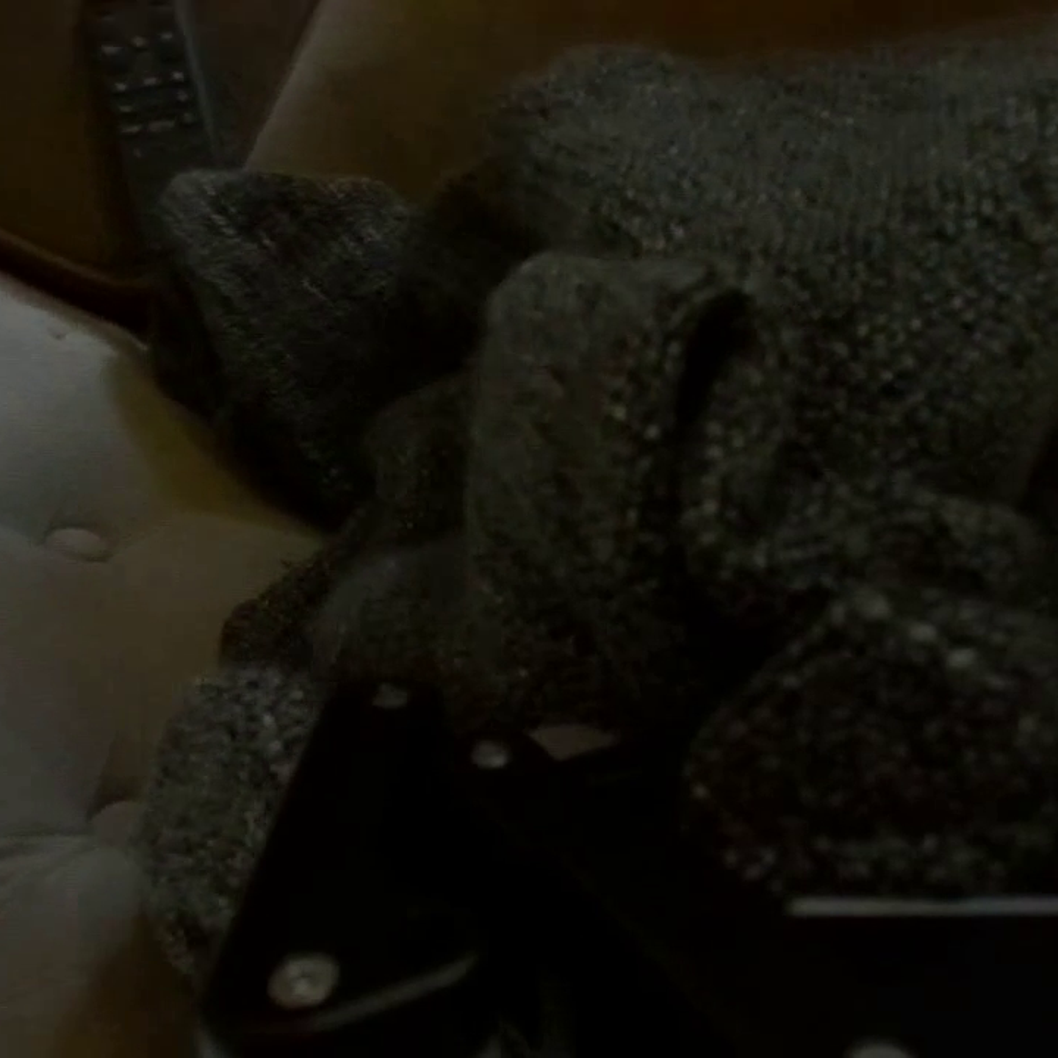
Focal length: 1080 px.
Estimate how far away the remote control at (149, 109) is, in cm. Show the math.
Actual size: about 4.4 cm
Endpoints: (108, 121), (205, 94)
Apparent size = sqrt((205 - 108)^2 + (121 - 94)^2) = 101 px
Distance from the camera = focal length * actual size / apparent size = 1080 * 4.4 / 101 = 47.0 cm
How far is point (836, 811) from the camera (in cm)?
10.1
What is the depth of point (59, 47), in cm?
48.2
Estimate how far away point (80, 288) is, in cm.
51.1
